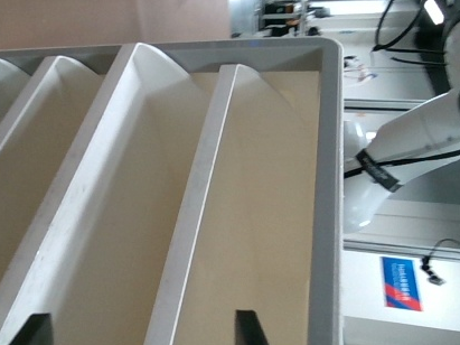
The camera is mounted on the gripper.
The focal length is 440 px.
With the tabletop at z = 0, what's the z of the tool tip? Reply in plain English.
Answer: I'd estimate 21.4cm.
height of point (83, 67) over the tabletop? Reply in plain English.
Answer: Its height is 10.5cm.
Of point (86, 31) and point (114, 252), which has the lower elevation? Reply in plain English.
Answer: It's point (86, 31).
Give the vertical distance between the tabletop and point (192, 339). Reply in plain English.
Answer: It's 22.6cm up.
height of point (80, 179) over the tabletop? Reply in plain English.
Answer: It's 15.4cm up.
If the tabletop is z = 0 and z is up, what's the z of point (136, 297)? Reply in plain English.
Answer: It's 18.7cm up.
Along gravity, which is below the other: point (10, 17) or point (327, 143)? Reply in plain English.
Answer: Point (10, 17) is lower.
